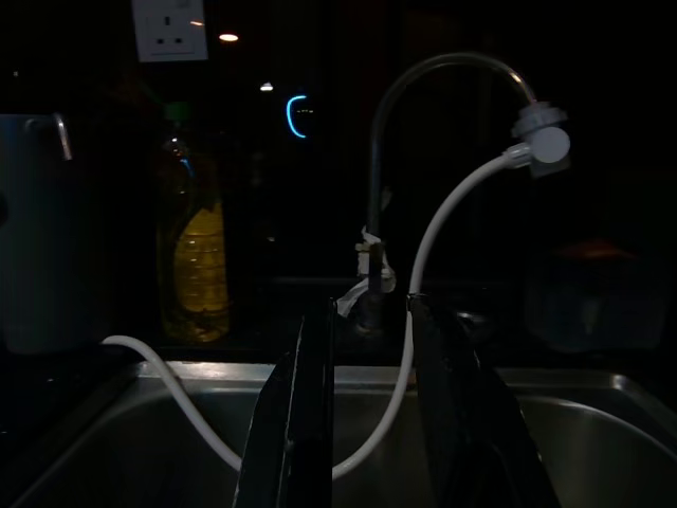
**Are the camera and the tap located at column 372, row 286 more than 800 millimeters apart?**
no

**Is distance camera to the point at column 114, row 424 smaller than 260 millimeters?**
no

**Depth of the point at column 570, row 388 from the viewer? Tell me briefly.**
About 438 millimeters from the camera.

